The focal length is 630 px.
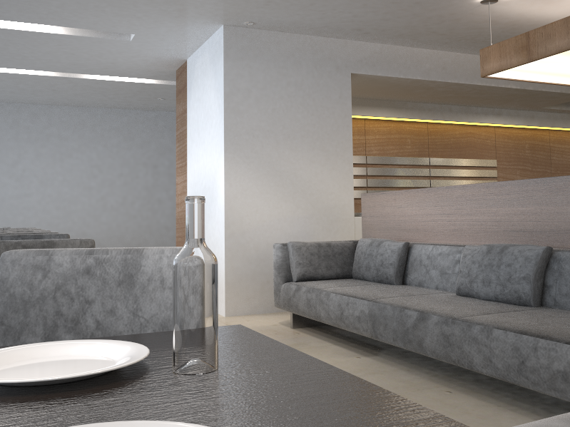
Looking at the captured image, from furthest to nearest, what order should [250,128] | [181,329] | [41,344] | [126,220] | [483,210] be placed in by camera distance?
[126,220] → [250,128] → [483,210] → [41,344] → [181,329]

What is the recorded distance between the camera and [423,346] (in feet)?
10.2

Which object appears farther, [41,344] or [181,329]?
[41,344]

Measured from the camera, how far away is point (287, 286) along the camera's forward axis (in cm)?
469

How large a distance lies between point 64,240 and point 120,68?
551cm

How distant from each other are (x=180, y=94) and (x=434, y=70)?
275 cm

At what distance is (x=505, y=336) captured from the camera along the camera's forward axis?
2577mm

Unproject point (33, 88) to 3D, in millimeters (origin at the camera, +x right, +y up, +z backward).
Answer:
(-3159, 1576, -7998)

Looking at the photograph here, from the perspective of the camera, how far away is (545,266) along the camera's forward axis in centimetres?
317

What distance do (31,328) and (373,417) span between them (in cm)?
74

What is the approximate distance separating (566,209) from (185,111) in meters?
4.39

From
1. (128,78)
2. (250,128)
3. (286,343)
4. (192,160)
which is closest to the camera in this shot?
(286,343)

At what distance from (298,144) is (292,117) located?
24 centimetres

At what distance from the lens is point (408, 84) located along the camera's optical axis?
642cm

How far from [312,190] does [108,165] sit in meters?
4.73

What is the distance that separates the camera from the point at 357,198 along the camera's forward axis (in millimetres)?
7351

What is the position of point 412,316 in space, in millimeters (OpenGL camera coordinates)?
(642, -514, -3191)

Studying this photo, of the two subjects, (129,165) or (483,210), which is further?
(129,165)

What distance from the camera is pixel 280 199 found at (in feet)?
18.3

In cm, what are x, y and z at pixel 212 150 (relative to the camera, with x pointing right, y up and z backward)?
(-65, 57, -570)

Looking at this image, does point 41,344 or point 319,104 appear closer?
point 41,344

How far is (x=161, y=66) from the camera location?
22.6 ft

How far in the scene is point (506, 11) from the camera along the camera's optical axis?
5076 millimetres
